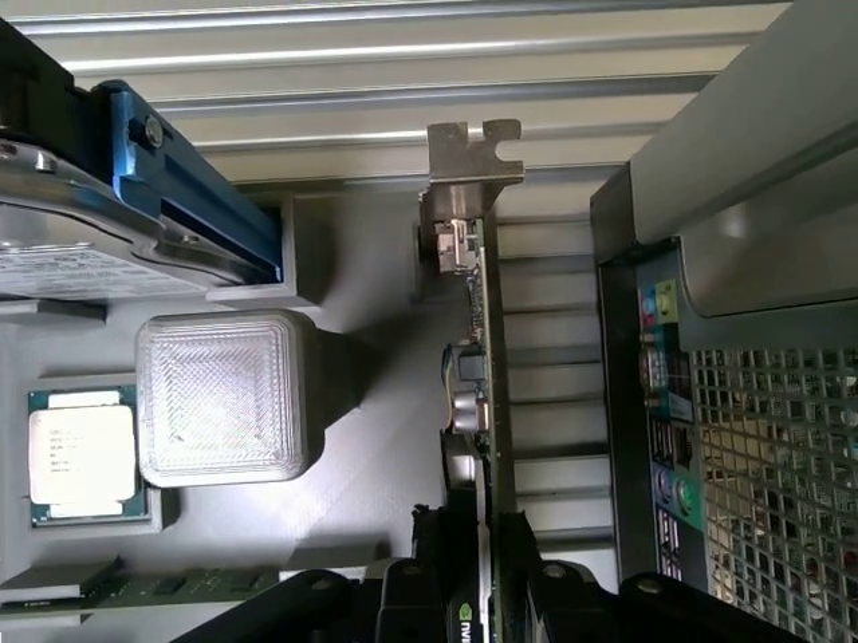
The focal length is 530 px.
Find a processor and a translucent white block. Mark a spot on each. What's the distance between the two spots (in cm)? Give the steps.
Processor: at (81, 453), depth ≈ 20.8 cm
Translucent white block: at (221, 395), depth ≈ 8.6 cm
Gap across the image ≈ 11.1 cm
Depth gap = 20.8 − 8.6 = 12.2 cm
Straight-line distance = √(gap across the image² + depth gap²) = √(11.1² + 12.2²) = 16.5 cm
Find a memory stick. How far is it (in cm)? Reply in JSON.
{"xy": [148, 586], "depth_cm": 21.0}
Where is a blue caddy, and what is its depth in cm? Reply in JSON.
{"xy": [174, 174], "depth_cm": 11.5}
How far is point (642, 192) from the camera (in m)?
0.171
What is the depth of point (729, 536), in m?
0.155
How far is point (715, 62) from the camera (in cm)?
23.9
